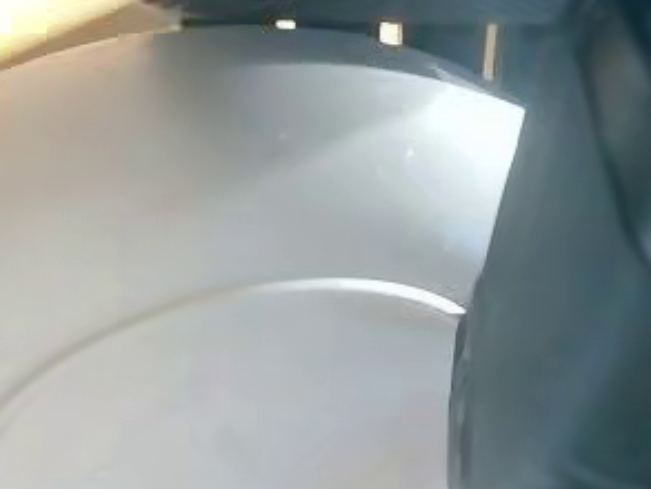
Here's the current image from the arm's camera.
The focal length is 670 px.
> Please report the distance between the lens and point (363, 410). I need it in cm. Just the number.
10.2
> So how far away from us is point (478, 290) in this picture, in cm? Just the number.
7.0
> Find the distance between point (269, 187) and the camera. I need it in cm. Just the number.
8.0
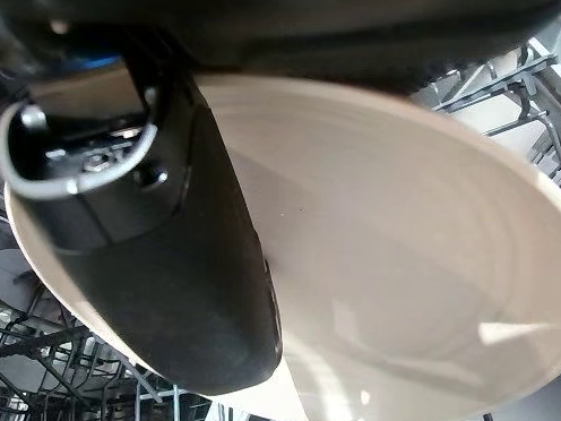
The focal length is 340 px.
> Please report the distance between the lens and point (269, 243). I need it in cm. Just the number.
12.8
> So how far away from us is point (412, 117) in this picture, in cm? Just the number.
7.2
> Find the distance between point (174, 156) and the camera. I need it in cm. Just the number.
5.8
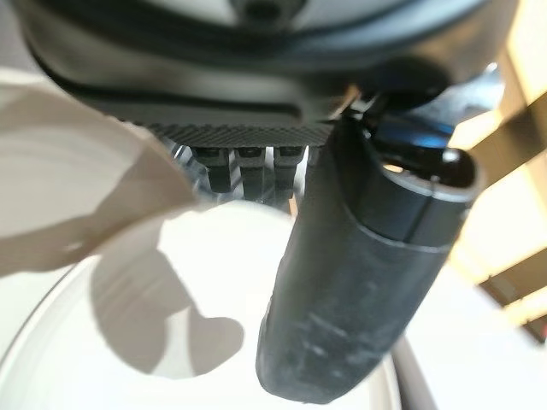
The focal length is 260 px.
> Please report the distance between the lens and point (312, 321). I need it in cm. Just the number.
6.7
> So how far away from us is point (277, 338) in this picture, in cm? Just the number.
7.7
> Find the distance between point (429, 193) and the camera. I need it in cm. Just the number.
4.6
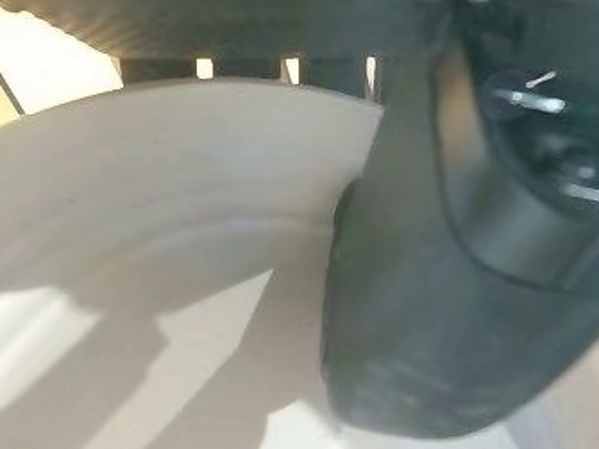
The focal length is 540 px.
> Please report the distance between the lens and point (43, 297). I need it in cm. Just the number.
11.9
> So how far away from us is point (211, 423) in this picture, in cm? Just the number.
12.4
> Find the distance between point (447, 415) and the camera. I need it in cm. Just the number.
8.9
